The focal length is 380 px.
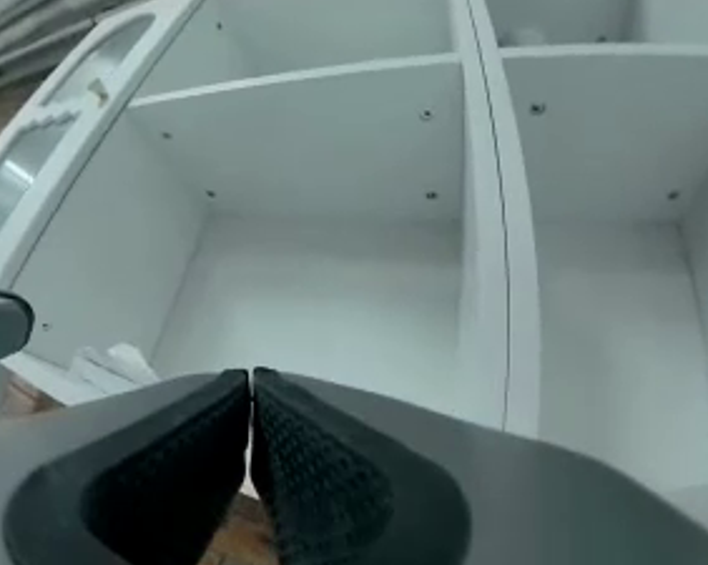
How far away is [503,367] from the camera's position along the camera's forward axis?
0.629 feet

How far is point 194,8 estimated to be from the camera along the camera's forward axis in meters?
0.458

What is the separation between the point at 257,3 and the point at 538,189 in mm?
521

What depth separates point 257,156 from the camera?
434mm

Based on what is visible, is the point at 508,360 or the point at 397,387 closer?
the point at 508,360

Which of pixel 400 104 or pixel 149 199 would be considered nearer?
pixel 400 104

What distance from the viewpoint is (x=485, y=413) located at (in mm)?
186

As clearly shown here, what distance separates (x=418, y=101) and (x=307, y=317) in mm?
285

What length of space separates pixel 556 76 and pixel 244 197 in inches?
15.98

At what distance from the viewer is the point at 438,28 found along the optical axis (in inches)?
21.10

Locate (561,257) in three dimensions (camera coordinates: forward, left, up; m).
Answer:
(0.458, -0.248, 0.021)

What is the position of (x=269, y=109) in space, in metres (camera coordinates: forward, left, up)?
(0.360, 0.083, 0.178)

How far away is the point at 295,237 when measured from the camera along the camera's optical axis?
534 mm

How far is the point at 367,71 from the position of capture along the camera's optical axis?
1.011ft

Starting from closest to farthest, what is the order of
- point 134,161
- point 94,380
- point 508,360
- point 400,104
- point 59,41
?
1. point 508,360
2. point 94,380
3. point 400,104
4. point 134,161
5. point 59,41

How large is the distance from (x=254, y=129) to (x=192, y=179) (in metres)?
0.165

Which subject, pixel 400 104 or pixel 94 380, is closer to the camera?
pixel 94 380

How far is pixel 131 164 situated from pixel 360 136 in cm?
28.2

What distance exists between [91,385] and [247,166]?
32.1 centimetres

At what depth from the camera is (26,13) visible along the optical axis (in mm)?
1048

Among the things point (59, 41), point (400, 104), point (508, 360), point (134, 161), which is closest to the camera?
point (508, 360)

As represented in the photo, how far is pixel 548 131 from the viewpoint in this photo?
1.137ft

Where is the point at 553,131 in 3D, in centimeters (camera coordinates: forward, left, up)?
(34.6, -19.9, 13.3)
